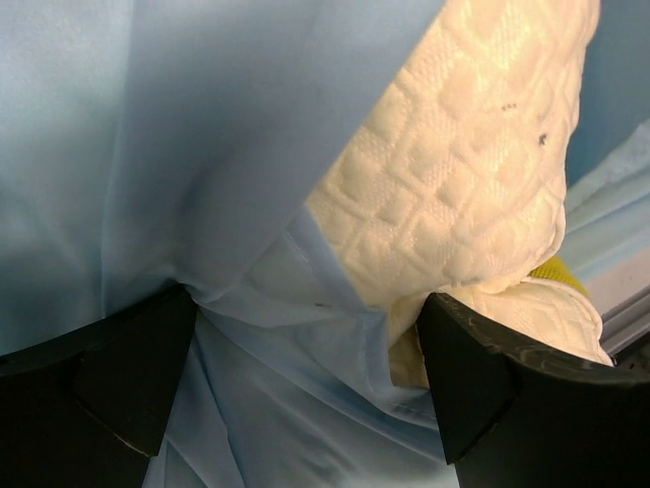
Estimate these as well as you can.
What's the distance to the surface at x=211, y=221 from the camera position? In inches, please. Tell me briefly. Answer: The range from the camera to the surface at x=211, y=221 is 4.6 in.
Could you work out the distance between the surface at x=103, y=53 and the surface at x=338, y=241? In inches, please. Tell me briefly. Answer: The 3D distance between the surface at x=103, y=53 and the surface at x=338, y=241 comes to 3.1 in.
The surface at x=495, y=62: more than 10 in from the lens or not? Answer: no
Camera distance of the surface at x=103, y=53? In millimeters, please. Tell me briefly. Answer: Looking through the camera, the surface at x=103, y=53 is about 98 mm away.
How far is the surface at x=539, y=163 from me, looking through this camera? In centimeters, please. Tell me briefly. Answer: The camera sees the surface at x=539, y=163 at a depth of 13.4 cm.
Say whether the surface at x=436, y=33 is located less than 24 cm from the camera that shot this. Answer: yes
